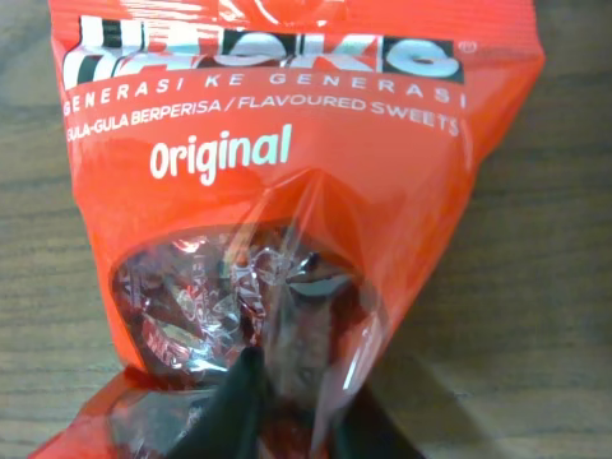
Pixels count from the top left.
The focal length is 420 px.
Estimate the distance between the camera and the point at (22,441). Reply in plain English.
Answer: Somewhere near 13.7 centimetres.
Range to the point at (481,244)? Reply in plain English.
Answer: The camera is 10.9 centimetres from the point at (481,244).
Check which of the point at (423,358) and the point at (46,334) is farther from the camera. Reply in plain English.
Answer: That would be the point at (46,334).
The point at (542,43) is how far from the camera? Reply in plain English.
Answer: Looks like 10.7 centimetres.
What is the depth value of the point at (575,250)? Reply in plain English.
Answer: 10.4 centimetres.
